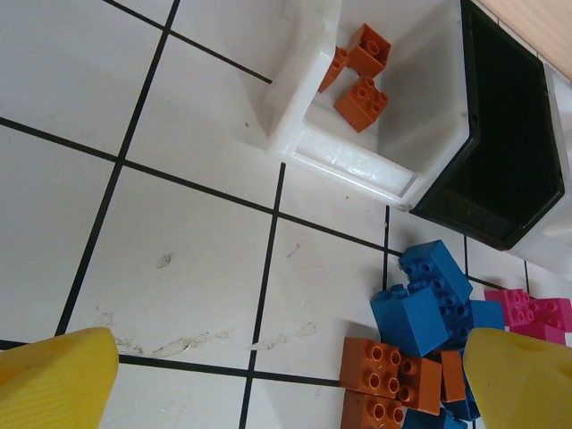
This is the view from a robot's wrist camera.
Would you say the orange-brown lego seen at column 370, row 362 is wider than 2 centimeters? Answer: yes
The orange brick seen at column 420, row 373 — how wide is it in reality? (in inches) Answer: 1.0
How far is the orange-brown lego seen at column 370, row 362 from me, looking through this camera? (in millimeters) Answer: 221
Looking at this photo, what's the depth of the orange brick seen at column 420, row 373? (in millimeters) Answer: 223
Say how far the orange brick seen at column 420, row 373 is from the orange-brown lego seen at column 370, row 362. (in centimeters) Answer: 3.4
